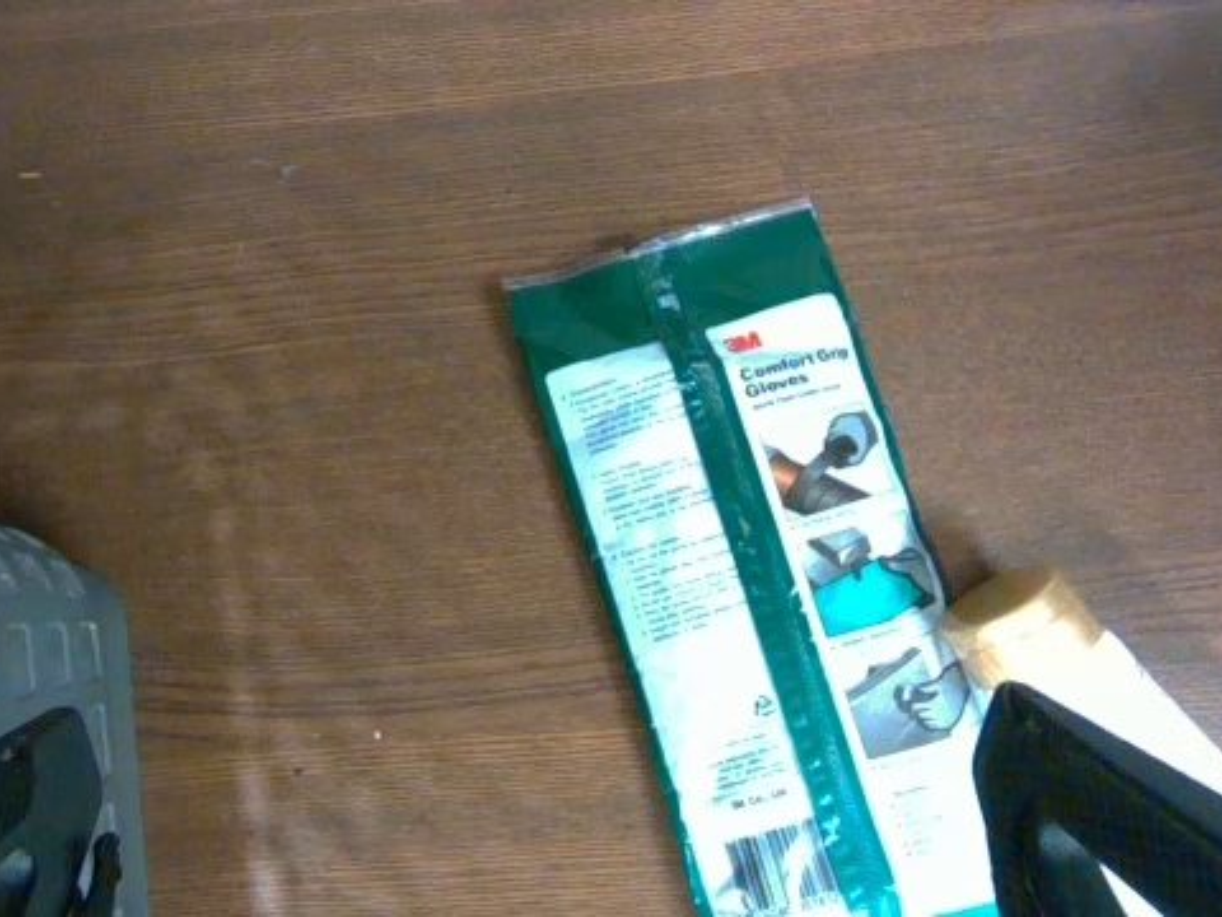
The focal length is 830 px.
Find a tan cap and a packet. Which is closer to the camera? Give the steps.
Tan cap: at (1019, 625), depth ≈ 29.4 cm
Packet: at (721, 434), depth ≈ 33.9 cm
Comparison: 29.4 < 33.9
Closer to the camera: tan cap
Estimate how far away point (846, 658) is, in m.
0.323
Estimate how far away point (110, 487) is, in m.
0.370
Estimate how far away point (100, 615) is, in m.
0.333
